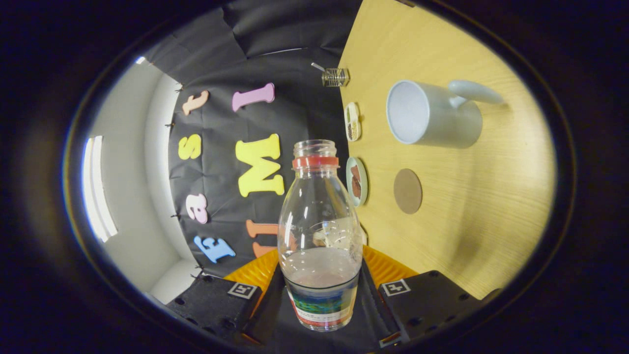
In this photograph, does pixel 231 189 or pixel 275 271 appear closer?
pixel 275 271

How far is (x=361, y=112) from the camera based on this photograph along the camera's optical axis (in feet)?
1.64

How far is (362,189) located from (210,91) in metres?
1.28

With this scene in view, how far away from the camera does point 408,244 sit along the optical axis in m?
0.29

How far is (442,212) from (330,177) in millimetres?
220

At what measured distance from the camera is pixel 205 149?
862 millimetres

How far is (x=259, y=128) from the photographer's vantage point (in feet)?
2.68

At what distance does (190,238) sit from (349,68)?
1716 mm

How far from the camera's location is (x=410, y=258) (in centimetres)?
28.0

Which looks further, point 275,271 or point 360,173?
point 360,173

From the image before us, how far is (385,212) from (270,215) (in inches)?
26.32

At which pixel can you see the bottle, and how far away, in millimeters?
(319, 236), 89 millimeters

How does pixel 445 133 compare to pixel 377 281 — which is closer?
pixel 377 281

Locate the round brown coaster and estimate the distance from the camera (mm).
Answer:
(407, 191), 303 mm

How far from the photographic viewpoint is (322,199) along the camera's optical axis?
0.10 m

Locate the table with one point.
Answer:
(471, 236)

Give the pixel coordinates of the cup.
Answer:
(432, 115)

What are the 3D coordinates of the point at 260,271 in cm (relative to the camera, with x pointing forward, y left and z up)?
(9.1, 4.1, -7.0)

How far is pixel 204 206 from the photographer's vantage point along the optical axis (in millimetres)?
919

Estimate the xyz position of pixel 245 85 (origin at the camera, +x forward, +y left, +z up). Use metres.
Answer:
(0.776, 0.474, 0.728)

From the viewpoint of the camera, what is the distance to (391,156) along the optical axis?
361 millimetres
